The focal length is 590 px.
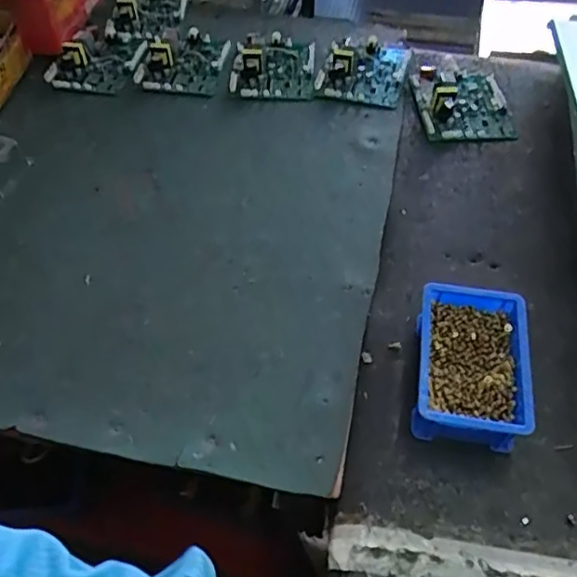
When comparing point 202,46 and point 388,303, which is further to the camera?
point 202,46

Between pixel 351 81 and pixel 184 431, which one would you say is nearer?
pixel 184 431

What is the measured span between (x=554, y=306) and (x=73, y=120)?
72.6 cm

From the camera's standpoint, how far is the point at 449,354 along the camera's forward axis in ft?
1.898

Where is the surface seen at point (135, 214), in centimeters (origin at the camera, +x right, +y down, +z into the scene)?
(-18.7, -9.0, 71.7)

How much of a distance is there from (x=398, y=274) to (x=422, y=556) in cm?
30.5

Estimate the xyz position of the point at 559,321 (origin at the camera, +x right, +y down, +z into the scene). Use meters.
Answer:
(0.298, 0.036, 0.644)

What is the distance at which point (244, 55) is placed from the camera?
0.894 meters

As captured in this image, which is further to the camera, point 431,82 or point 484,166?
point 431,82

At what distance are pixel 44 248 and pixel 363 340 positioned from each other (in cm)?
39.7

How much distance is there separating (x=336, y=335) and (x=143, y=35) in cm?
59.4

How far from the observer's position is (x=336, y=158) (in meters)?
0.789

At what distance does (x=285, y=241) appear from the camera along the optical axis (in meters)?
0.712

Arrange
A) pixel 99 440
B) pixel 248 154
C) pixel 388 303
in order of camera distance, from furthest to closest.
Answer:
pixel 248 154
pixel 388 303
pixel 99 440

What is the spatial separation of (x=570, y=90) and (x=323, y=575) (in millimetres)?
684

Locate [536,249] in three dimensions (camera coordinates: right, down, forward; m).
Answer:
(0.297, -0.046, 0.702)

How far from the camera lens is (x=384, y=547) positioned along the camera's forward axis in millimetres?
493

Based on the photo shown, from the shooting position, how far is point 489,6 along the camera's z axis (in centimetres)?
138.4

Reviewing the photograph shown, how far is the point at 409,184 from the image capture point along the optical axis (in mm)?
766

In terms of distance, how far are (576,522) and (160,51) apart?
2.669 ft

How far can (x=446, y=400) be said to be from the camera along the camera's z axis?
0.540m

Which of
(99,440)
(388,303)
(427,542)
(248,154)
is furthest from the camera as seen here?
(248,154)

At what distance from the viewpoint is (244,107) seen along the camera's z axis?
847mm
